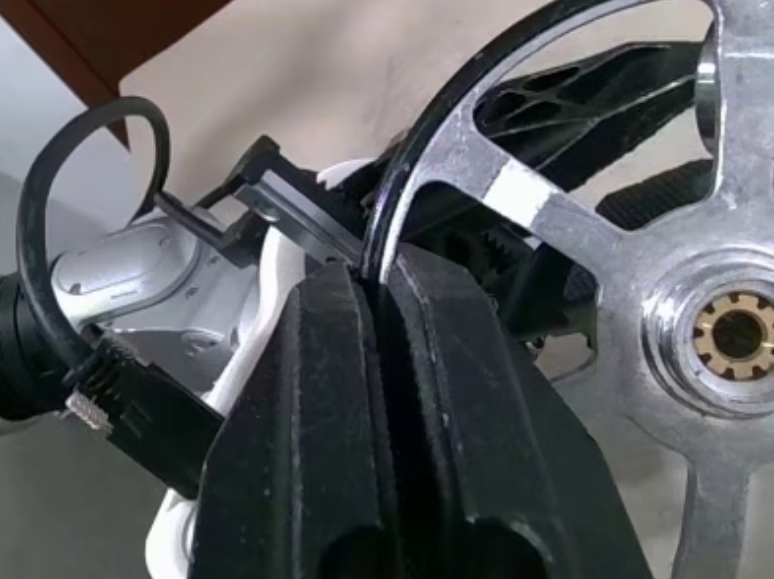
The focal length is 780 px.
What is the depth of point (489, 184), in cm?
10.0
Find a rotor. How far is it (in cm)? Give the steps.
Position in the image: (704, 327)
Edge pixels: (741, 290), (741, 381)
Apparent size = 381 - 290 = 91 px
Real size: about 1.1 cm
Depth = focal length * real size / apparent size = 780 * 1.1 / 91 = 9.4 cm
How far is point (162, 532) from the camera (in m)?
0.150
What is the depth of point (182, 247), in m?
0.251
